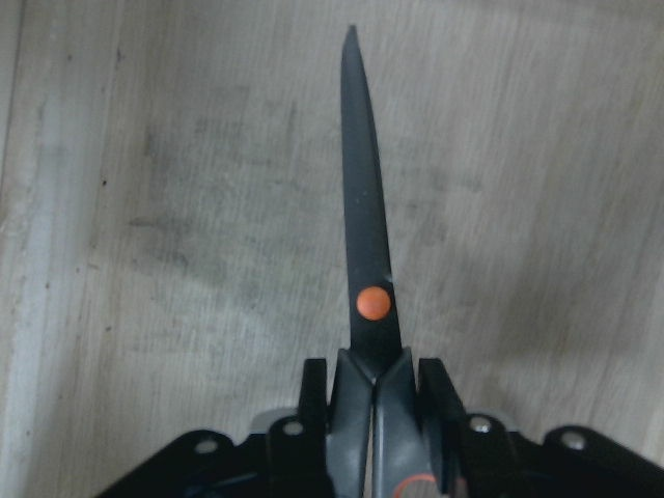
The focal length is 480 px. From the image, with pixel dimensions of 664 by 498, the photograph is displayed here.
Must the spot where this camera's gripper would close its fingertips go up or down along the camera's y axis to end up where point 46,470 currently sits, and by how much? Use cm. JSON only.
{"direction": "down", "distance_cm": 2.3}

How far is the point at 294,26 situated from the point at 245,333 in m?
0.111

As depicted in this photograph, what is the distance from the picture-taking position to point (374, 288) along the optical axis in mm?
152

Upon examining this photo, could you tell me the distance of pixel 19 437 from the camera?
0.156 meters

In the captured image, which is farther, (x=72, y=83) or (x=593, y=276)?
(x=593, y=276)

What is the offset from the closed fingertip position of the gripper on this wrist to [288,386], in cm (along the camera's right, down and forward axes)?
(-3.0, -0.6, 2.0)

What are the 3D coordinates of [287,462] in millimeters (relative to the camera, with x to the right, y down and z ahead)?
(-10, 44, 97)

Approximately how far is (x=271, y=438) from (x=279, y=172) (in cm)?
9.3

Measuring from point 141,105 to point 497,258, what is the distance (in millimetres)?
138

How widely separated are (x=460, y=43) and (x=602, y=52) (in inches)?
1.94

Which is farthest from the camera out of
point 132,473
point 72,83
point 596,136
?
point 596,136

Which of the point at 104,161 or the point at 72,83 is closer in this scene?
the point at 72,83

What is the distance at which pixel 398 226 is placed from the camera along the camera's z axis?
0.173 m

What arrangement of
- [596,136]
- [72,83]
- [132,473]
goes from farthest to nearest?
[596,136]
[72,83]
[132,473]

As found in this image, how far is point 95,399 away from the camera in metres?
0.182

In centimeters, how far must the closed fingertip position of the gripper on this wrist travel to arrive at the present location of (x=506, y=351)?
5.8

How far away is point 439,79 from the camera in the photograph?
0.546 ft

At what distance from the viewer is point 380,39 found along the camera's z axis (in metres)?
0.165

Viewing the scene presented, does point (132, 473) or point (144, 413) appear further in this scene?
point (144, 413)

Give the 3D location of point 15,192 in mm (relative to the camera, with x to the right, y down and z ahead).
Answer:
(-93, -16, 138)

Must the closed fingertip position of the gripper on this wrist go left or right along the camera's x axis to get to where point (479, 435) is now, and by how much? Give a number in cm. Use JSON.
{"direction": "right", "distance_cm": 2.1}

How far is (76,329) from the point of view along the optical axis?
17.7 cm

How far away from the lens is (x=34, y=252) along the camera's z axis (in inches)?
5.71

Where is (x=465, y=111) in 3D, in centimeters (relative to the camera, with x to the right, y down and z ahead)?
(4.5, -4.8, 16.7)

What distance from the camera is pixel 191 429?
18.3 cm

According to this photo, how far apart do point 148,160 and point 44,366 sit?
7.9 cm

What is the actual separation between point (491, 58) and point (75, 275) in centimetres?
16.4
